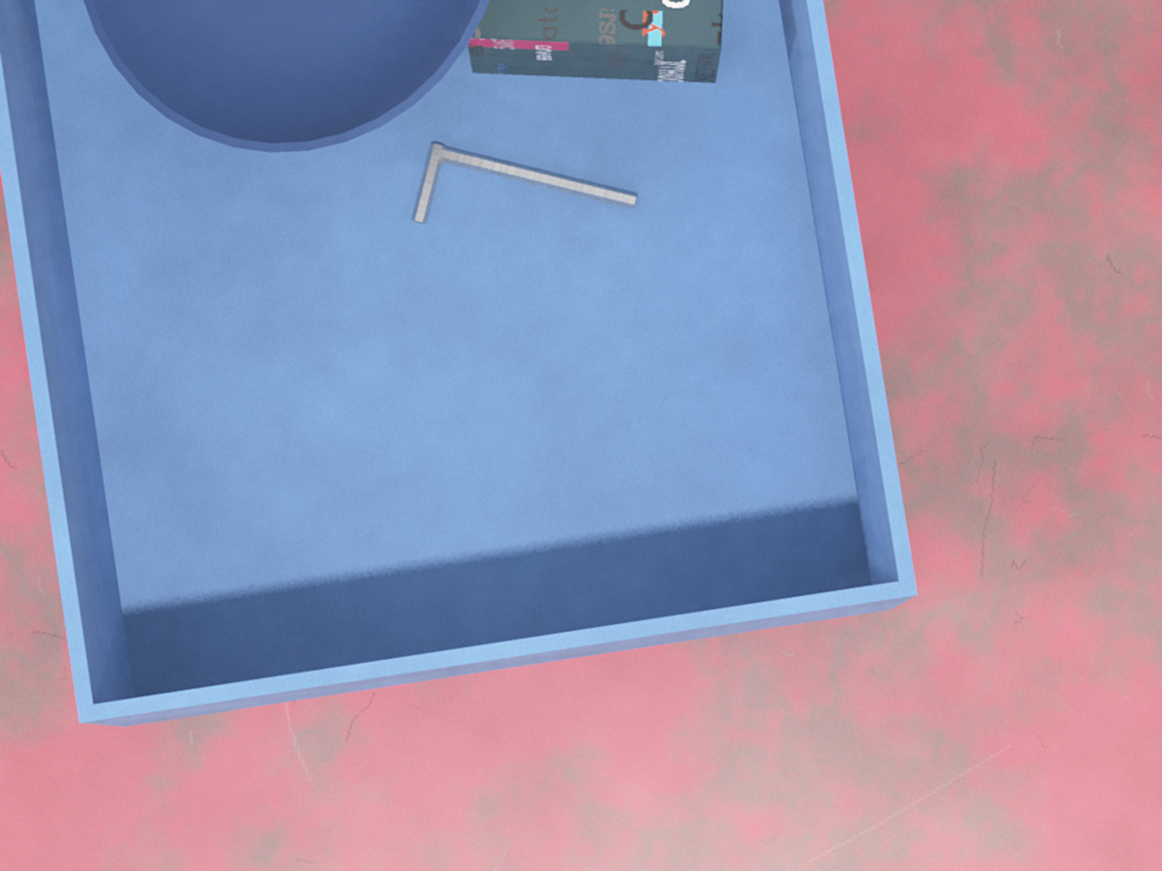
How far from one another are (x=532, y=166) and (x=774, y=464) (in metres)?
0.130

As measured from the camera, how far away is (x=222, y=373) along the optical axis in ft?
4.506

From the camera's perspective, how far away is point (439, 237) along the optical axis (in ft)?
4.517

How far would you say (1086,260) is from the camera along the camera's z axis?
1378 millimetres

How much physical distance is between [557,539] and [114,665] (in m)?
0.156

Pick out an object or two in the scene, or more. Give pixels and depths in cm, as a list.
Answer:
- hex key (508, 172): 137.4 cm

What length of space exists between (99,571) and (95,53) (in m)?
0.186

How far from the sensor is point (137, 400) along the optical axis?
4.504ft

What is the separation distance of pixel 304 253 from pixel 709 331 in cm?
13.9

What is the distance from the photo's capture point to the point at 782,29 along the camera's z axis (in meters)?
1.382

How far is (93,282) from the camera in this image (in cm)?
137.6

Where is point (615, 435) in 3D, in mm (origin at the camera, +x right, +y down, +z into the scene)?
(12, 0, 1371)

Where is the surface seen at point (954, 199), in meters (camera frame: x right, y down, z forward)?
(0.127, -0.080, 1.380)

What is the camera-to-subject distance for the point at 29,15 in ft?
4.468

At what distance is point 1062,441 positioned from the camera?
1373mm
